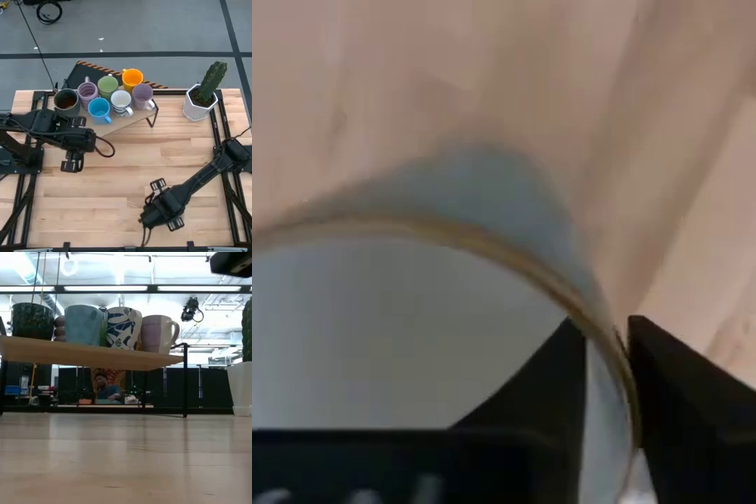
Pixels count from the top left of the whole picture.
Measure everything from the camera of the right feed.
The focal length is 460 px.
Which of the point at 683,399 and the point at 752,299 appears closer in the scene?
the point at 683,399

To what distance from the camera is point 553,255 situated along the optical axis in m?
0.195

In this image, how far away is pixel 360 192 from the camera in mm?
191

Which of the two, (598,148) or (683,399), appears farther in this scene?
(598,148)

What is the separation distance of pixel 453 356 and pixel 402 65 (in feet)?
0.415

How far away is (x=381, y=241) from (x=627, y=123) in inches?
4.42

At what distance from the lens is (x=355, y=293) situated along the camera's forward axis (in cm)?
21.0

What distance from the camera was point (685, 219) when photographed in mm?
184

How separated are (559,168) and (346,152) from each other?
0.271ft

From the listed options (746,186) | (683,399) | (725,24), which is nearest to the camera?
(683,399)

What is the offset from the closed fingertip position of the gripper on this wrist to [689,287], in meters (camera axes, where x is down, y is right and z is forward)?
(-0.003, 0.058, 0.090)

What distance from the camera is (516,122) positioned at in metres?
0.175

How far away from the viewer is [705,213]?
0.182 meters

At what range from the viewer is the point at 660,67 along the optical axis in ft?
0.532

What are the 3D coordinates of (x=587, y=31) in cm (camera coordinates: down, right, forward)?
(-7.9, 3.0, 16.0)

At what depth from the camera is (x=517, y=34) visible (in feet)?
0.534

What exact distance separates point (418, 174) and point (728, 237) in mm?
133

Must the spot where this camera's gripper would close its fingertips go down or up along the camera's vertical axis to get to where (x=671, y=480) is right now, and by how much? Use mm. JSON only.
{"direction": "down", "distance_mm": 19}

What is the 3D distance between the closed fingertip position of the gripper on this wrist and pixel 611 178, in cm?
9.0

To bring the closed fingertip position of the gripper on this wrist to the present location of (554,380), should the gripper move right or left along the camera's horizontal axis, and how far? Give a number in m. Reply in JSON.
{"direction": "left", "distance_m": 0.018}

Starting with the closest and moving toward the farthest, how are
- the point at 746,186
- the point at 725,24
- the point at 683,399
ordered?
the point at 683,399
the point at 725,24
the point at 746,186

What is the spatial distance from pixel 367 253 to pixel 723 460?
173 mm

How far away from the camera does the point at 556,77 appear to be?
0.548ft

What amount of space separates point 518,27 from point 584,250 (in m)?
0.090

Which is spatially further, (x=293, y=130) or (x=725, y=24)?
(x=293, y=130)

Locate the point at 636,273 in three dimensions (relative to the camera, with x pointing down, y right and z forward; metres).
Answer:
(0.010, 0.059, 0.196)

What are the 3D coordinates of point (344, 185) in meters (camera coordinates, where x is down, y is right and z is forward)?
(-0.026, -0.063, 0.191)
